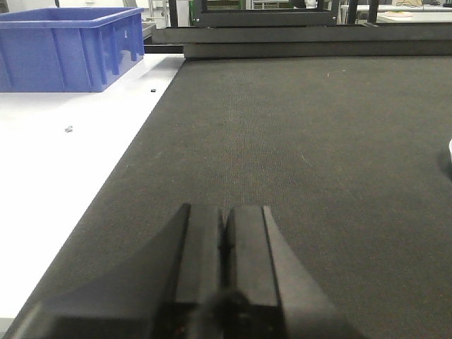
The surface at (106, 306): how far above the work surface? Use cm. 16
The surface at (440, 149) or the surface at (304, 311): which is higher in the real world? surface at (304, 311)
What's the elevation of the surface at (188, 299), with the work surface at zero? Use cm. 15
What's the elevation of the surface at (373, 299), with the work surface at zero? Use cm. 0
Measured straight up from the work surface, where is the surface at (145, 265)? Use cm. 15
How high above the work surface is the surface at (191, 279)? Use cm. 15
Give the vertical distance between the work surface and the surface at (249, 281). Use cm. 15
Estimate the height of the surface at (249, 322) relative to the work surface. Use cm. 15
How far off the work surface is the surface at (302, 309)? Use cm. 15
